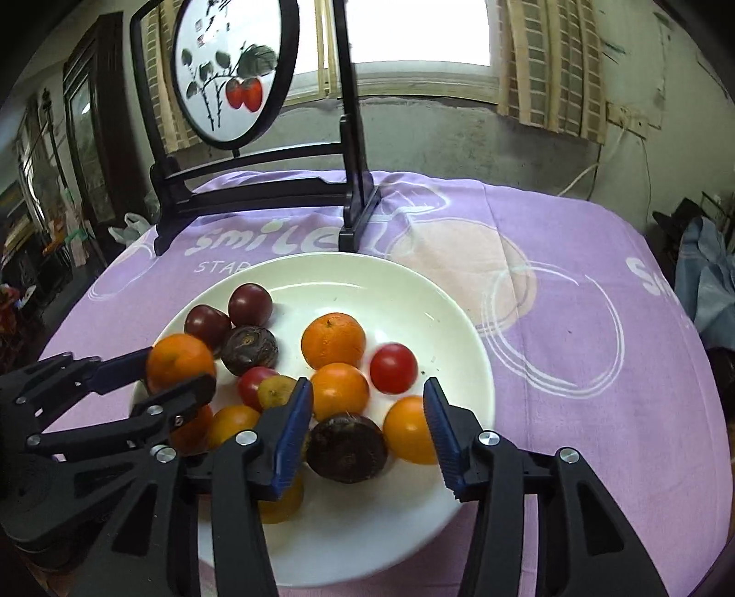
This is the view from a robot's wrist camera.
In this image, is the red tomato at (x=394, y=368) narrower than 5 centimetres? Yes
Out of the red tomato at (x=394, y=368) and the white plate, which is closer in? The white plate
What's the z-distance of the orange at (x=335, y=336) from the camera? 17.9 centimetres
